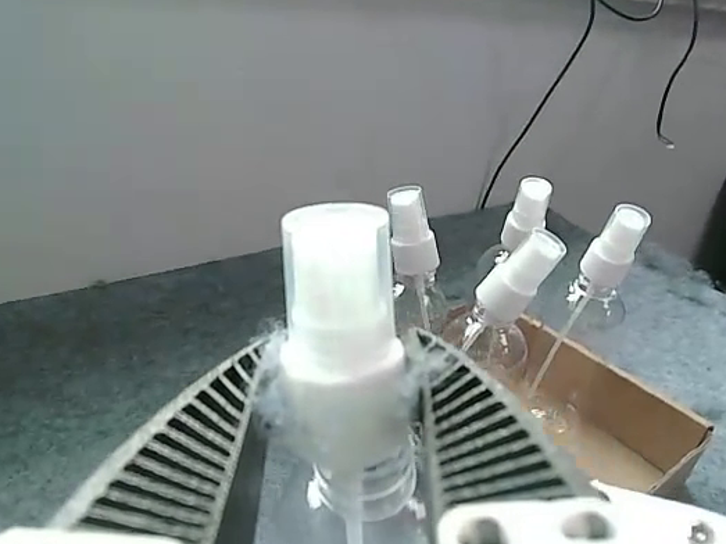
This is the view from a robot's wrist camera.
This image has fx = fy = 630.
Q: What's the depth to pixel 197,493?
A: 0.09 meters
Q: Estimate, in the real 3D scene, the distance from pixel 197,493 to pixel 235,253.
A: 0.54 meters
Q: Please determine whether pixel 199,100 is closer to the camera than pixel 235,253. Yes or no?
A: Yes
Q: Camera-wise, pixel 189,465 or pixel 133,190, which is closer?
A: Pixel 189,465
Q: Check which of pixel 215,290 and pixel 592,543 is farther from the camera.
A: Pixel 215,290
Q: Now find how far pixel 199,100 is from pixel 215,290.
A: 0.17 meters
